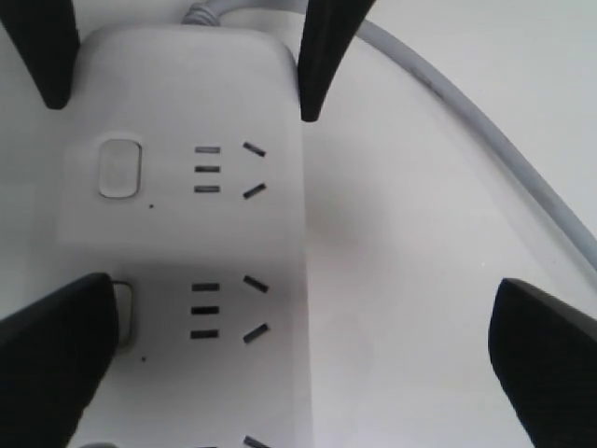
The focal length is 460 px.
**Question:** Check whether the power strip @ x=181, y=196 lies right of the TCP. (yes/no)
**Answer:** no

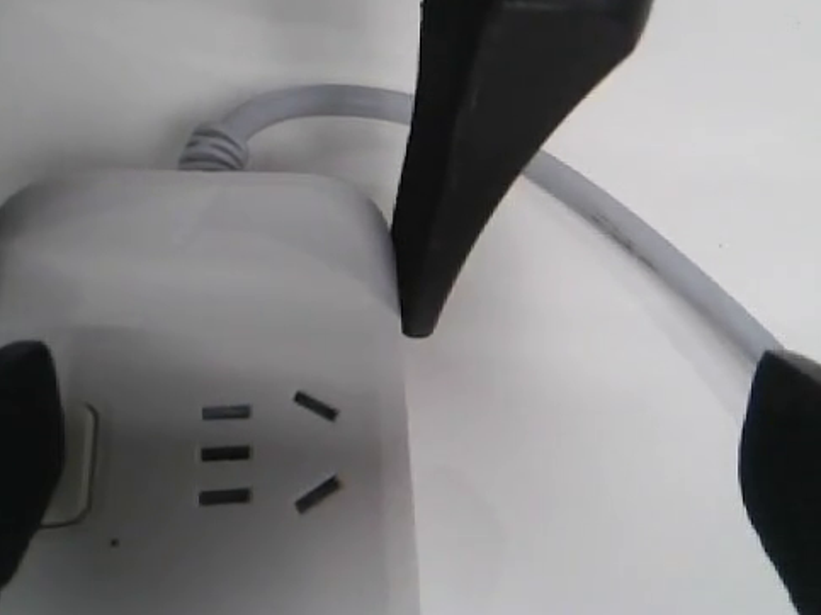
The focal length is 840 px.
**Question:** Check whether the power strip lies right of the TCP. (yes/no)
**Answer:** no

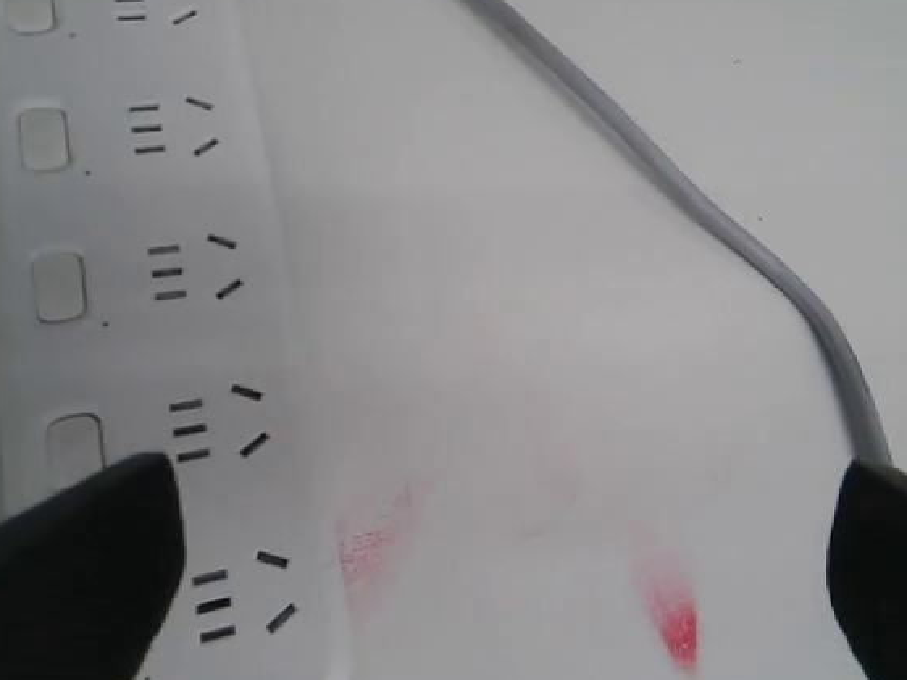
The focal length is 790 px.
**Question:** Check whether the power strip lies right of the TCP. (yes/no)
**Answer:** no

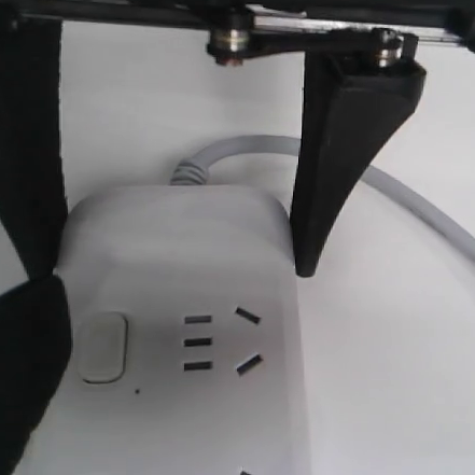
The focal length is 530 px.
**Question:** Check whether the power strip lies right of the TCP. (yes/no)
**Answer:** no

